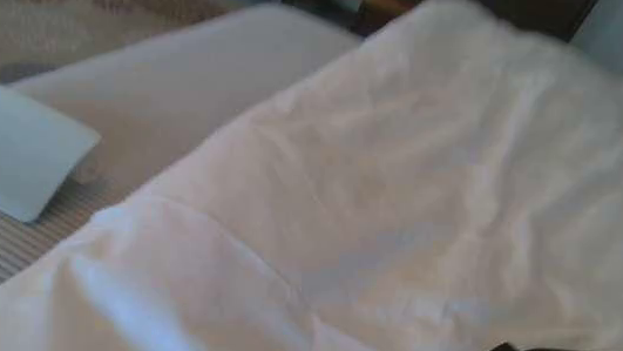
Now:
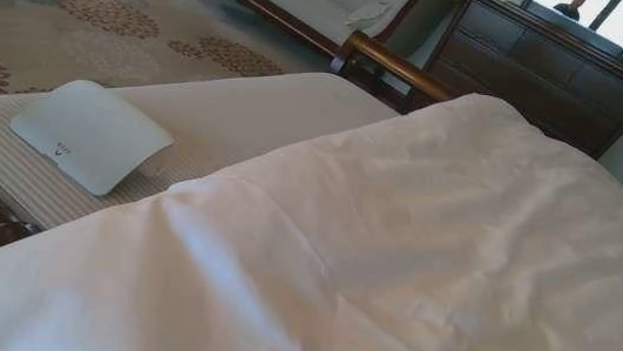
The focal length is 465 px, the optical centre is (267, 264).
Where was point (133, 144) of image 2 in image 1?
[54, 152]
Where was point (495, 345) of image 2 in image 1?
[503, 327]
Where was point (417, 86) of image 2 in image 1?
[368, 0]
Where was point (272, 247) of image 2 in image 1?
[221, 283]
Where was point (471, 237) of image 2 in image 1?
[454, 188]
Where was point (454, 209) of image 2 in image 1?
[431, 157]
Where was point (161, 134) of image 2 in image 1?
[83, 132]
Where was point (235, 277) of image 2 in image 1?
[177, 344]
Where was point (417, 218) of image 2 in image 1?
[390, 183]
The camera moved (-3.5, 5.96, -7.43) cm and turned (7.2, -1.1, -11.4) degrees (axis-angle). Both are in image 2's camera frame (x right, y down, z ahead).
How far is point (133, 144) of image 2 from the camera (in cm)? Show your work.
In image 1: (54, 152)
Lens distortion: small
With the camera's turn undone = (54, 152) rotated by (-7.2, 1.1, 11.4) degrees = (90, 175)
Disparity in x = 90 − 133 = -43 px
Pixels from centre = 90 − 267 = -177 px
Depth = (focal length × move right − pixels from centre × move ahead) ÷ disparity = (465 × (-3.5) − (-177) × (-7.43)) ÷ (-43) = (-1627.5 − 1315.11) ÷ (-43) = -2942.61 ÷ (-43) = 68.4 cm
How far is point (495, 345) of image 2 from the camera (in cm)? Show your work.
In image 1: (503, 327)
Lens distortion: small
With the camera's turn undone = (503, 327) rotated by (-7.2, 1.1, 11.4) degrees = (498, 437)
Disparity in y = 437 − 345 = 92 px
Pixels from centre = 437 − 264 = 173 px
Depth = (focal length × move down − pixels from centre × move ahead) ÷ disparity = (465 × 5.96 − 173 × (-7.43)) ÷ 92 = (2771.4 − (-1285.39)) ÷ 92 = 4056.79 ÷ 92 = 44.1 cm
